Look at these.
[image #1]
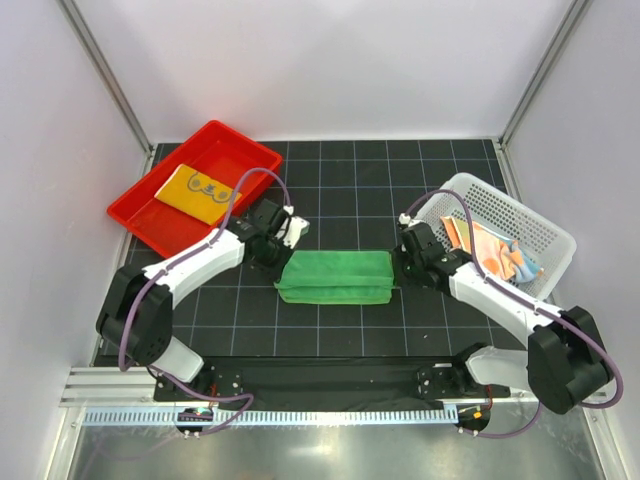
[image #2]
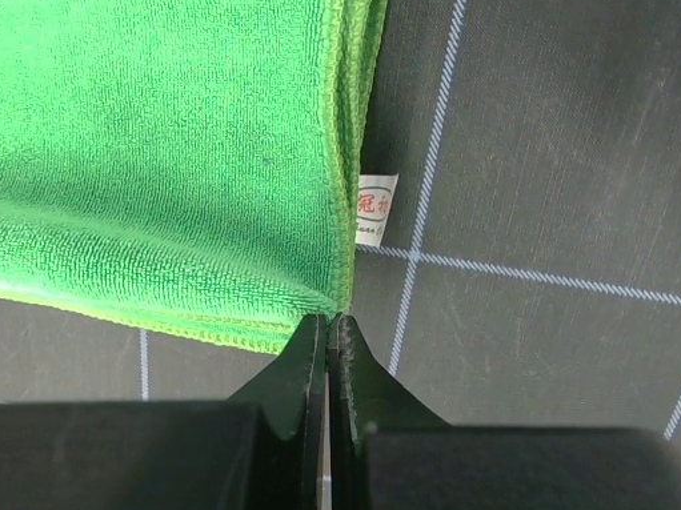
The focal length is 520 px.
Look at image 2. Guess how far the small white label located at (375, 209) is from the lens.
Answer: 7.2 inches
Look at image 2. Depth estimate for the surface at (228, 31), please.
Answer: 6.1 inches
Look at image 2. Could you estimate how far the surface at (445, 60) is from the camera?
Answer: 6.4 inches
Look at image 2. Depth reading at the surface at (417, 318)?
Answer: 7.6 inches
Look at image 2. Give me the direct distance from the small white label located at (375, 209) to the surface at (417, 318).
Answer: 1.7 inches
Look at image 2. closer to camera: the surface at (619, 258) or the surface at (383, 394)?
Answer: the surface at (383, 394)
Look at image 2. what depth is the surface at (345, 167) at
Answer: 6.2 inches
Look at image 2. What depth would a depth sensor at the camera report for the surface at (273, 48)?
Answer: 6.0 inches
